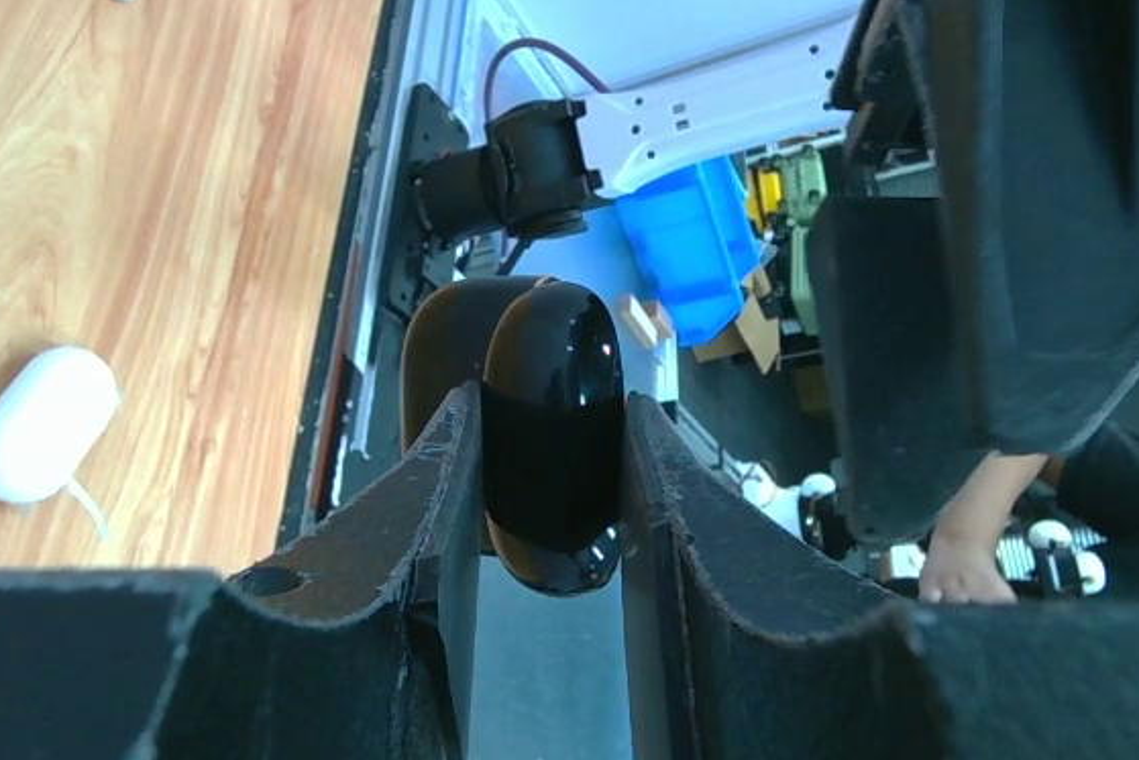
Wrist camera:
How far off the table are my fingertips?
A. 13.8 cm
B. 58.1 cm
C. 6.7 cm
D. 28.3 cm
D
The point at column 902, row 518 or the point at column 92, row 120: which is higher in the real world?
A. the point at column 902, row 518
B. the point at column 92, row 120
A
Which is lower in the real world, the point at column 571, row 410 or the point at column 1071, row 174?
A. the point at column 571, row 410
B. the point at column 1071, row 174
A
